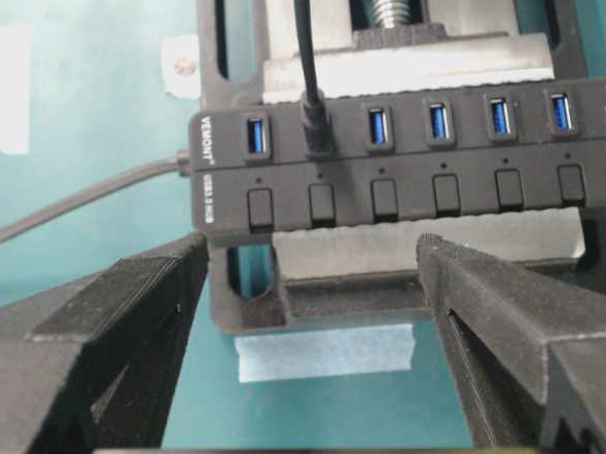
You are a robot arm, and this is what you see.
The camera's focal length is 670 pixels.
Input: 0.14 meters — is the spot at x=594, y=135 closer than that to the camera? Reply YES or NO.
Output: NO
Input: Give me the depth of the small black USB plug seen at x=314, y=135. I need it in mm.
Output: 215 millimeters
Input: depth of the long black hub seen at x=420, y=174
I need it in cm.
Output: 22 centimeters
